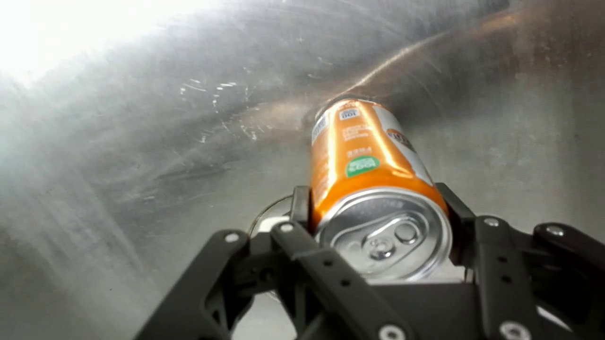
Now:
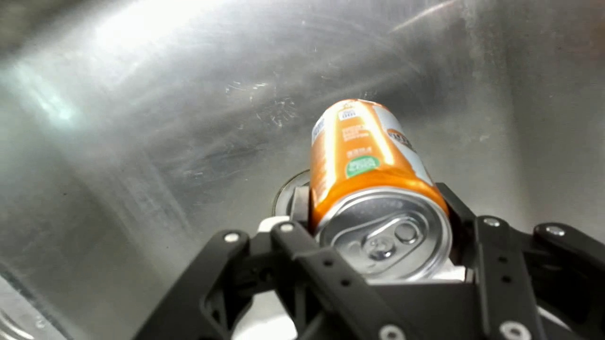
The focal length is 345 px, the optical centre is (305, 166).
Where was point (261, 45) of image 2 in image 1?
[227, 29]
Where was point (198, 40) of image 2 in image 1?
[140, 22]
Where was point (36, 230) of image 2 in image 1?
out of view
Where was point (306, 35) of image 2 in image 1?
[289, 17]
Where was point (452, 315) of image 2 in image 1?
on the gripper
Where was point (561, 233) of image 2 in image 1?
on the gripper
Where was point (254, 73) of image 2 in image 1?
[218, 68]
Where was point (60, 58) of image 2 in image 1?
out of view
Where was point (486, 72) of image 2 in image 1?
[532, 73]
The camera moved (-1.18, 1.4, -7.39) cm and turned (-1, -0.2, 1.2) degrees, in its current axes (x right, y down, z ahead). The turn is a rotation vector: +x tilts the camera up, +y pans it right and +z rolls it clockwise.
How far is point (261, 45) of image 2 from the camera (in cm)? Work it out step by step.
Same point in image 1: (227, 29)
Lens distortion: small
Without the rotation = (227, 29) rotated by (1, 0.2, -1.2) degrees = (225, 24)
Shift in x = 225 - 261 = -36 px
Pixels from centre = 225 - 305 = -80 px
Depth = (focal length × move right - pixels from centre × move ahead) / shift = (345 × (-1.18) - (-80) × (-7.39)) / (-36) = (-407.1 - 591.2) / (-36) = -998.3 / (-36) = 27.7 cm
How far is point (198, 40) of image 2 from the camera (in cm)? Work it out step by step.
Same point in image 1: (140, 22)
Lens distortion: small
Without the rotation = (140, 22) rotated by (1, 0.2, -1.2) degrees = (137, 19)
Shift in x = 137 - 198 = -61 px
Pixels from centre = 137 - 305 = -168 px
Depth = (focal length × move right - pixels from centre × move ahead) / shift = (345 × (-1.18) - (-168) × (-7.39)) / (-61) = (-407.1 - 1241.52) / (-61) = -1648.62 / (-61) = 27.0 cm
